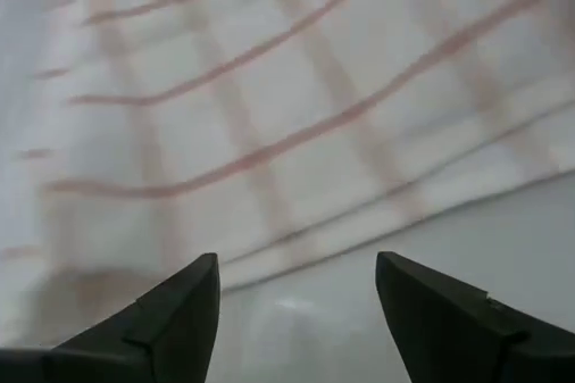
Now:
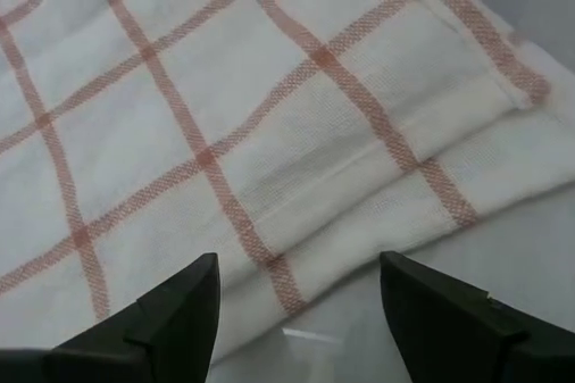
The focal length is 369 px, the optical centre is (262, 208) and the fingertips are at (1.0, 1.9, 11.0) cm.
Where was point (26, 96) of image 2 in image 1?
[209, 49]
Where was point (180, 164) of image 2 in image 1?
[329, 116]
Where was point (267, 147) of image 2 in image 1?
[401, 109]
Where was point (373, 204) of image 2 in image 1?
[478, 155]
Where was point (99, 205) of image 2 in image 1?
[263, 139]
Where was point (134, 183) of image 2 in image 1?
[292, 126]
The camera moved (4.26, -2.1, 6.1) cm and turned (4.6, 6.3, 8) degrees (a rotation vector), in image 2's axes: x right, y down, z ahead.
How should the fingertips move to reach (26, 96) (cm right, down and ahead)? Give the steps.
Match in image 1: (209, 49)
Lens distortion: small
Without the rotation = (209, 49) rotated by (-4.6, -6.3, -8) degrees = (149, 91)
Disparity in x = 149 - 26 = 123 px
Pixels from centre = 149 - 262 = -113 px
Depth = (focal length · move right - pixels from centre · move ahead) / disparity = (369 · 4.26 - (-113) · 6.1) / 123 = (1571.94 - (-689.3)) / 123 = 2261.24 / 123 = 18.4 cm
Right of the camera ≈ -11.9 cm
Down from the camera ≈ -5.7 cm
Offset = (right, down, depth) - fingertips = (-11.9, -5.7, 18.4) - (1.0, 1.9, 11.0) = (-12.9, -7.6, 7.4) cm
Would the fingertips close on that exact spot? no
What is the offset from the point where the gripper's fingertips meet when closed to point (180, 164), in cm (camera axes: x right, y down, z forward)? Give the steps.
Match in image 1: (329, 116)
Lens distortion: small
Without the rotation = (329, 116) rotated by (-4.6, -6.3, -8) degrees = (276, 142)
Disparity in x = 276 - 180 = 96 px
Pixels from centre = 276 - 262 = 14 px
Depth = (focal length · move right - pixels from centre · move ahead) / disparity = (369 · 4.26 - 14 · 6.1) / 96 = (1571.94 - 85.4) / 96 = 1486.54 / 96 = 15.5 cm
Right of the camera = (x - centre x) · depth / focal length = (180 - 262) · 15.5 / 369 = -3.4 cm
Down from the camera = (y - centre y) · depth / focal length = (164 - 208) · 15.5 / 369 = -1.8 cm
Offset = (right, down, depth) - fingertips = (-3.4, -1.8, 15.5) - (1.0, 1.9, 11.0) = (-4.4, -3.7, 4.5) cm
Would the fingertips close on that exact spot? no
